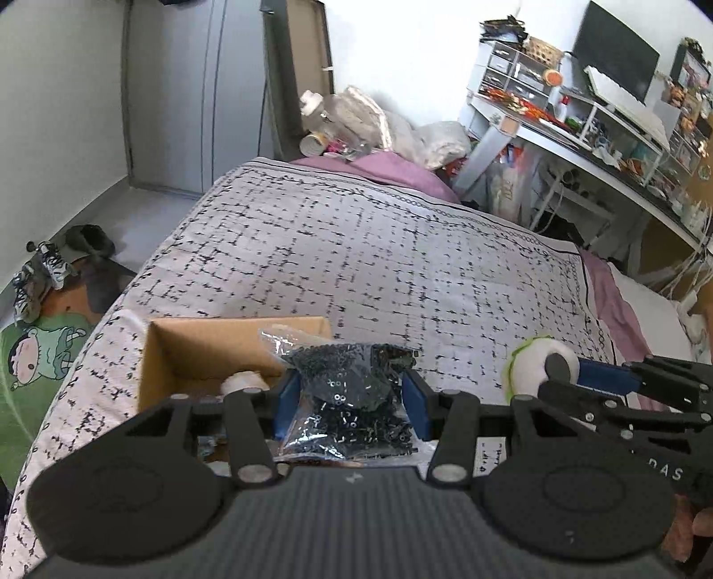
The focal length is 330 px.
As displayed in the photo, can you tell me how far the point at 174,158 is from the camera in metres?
1.233

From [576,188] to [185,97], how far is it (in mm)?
1512

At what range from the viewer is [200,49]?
2.936ft

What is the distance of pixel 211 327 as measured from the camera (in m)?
0.259

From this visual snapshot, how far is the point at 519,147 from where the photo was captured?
2.897 feet

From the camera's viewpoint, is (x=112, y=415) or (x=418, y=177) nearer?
(x=112, y=415)

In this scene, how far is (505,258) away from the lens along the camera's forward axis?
569 millimetres

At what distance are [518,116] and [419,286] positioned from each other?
540 millimetres

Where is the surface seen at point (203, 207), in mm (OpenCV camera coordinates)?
(-250, -151, 506)

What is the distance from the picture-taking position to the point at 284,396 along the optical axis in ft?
0.366

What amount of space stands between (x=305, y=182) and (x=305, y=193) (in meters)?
0.048

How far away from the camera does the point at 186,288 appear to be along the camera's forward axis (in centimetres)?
38.9

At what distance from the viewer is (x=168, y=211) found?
1.247 meters

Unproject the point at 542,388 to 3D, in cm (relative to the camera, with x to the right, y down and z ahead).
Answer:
(11.1, 5.3, 16.5)

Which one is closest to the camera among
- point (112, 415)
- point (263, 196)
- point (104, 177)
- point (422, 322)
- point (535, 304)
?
point (112, 415)

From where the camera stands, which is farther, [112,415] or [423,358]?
[423,358]

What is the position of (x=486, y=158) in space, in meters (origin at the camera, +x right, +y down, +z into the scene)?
(0.321, -0.332, 0.696)

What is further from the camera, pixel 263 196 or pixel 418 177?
pixel 418 177

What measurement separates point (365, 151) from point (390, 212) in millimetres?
295

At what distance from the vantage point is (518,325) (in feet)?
1.451

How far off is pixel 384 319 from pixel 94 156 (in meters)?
1.457

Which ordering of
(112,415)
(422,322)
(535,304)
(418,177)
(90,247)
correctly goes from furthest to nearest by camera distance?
1. (90,247)
2. (418,177)
3. (535,304)
4. (422,322)
5. (112,415)

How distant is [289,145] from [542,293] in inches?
26.43
